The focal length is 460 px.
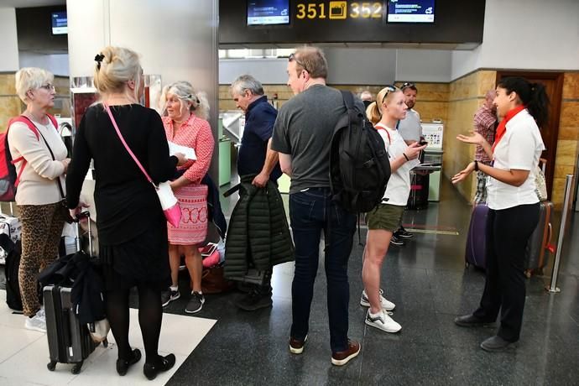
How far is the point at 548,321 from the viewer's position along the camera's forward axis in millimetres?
2963

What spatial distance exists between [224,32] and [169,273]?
18.6 ft

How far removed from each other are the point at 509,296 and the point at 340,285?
983 millimetres

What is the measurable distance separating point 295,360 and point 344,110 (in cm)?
134

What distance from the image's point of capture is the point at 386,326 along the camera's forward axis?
9.06 ft

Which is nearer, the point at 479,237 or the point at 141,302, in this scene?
the point at 141,302

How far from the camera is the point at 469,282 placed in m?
3.67

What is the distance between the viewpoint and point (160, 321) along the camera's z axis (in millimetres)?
2207

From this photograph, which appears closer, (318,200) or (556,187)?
(318,200)

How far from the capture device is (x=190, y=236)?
296 cm

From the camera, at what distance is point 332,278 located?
2271mm

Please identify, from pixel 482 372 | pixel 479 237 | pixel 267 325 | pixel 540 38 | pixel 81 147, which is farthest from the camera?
pixel 540 38

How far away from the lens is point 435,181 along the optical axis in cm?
734

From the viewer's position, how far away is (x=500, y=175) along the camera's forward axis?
7.74ft

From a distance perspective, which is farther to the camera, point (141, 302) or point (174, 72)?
point (174, 72)

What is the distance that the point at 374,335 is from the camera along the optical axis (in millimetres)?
2727

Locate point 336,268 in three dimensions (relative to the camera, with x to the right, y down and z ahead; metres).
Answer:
(0.23, 0.38, 2.25)

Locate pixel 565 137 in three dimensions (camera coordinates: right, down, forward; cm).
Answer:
(415, -84, 686)

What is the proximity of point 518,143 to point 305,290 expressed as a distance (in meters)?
1.33

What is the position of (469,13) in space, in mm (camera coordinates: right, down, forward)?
(2560, -2548, 6480)

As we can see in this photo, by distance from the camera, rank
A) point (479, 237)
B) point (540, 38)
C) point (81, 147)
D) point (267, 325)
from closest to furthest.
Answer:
point (81, 147) → point (267, 325) → point (479, 237) → point (540, 38)

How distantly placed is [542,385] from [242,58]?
10771 mm

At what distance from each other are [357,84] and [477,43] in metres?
4.42
